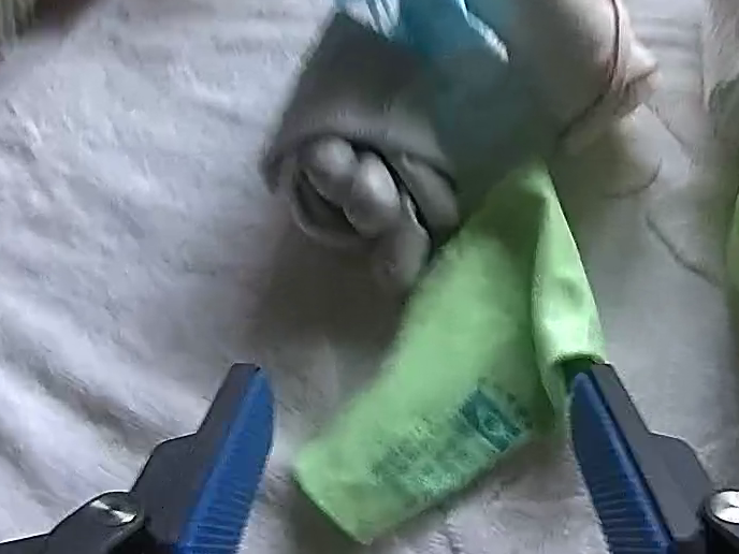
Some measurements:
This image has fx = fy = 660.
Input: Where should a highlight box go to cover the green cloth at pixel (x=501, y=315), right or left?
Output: right
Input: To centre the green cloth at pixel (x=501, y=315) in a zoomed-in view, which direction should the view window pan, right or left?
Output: right
